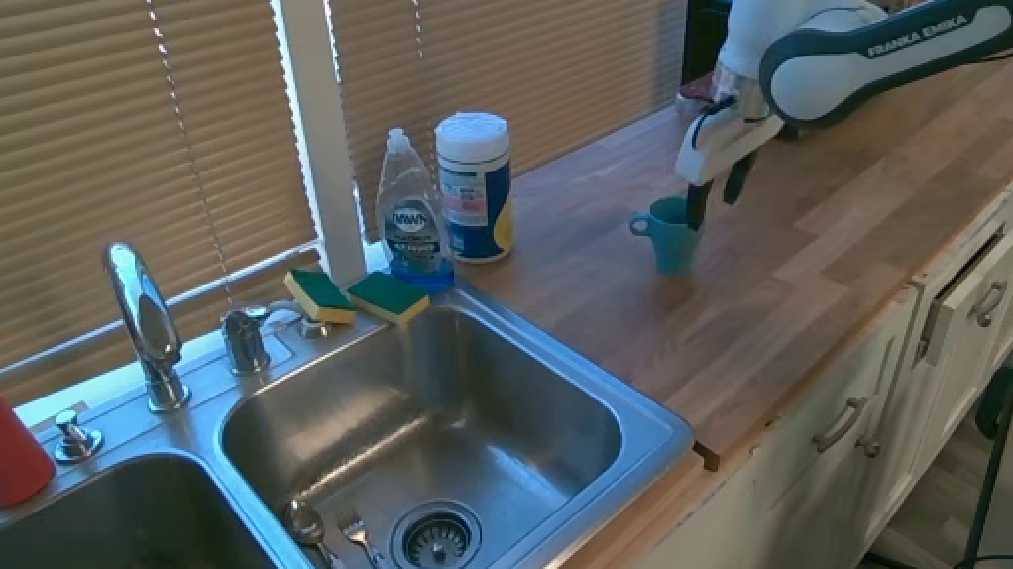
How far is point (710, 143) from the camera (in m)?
0.885
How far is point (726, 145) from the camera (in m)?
0.920
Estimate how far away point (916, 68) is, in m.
0.702
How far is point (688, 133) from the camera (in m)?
0.896
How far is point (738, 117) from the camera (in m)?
0.907
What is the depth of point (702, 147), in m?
0.888
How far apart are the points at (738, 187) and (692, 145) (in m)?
0.183
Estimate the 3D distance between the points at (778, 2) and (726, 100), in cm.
12.3
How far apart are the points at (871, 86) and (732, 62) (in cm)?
18.6
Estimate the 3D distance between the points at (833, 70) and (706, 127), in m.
0.178
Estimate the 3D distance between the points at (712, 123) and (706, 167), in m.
0.052
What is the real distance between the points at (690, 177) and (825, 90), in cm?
20.7
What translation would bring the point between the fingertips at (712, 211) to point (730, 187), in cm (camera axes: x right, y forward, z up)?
2.7, 1.4, 3.1
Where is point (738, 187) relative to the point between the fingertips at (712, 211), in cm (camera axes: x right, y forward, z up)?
3.5, 0.5, 3.1
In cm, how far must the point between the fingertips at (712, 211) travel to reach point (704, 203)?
6.8
